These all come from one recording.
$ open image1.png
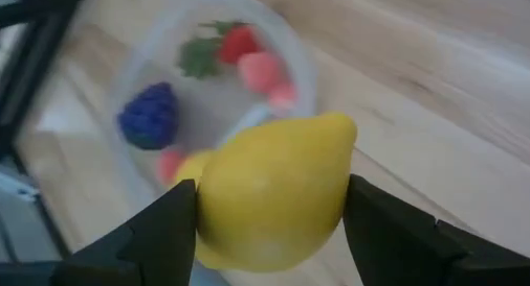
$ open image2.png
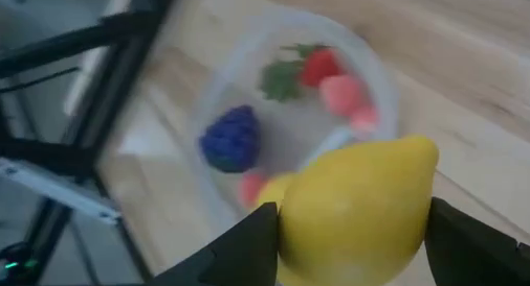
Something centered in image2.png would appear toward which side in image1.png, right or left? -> Left
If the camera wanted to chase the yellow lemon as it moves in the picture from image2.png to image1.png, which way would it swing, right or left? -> Left
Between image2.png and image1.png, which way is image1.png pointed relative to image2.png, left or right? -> Right
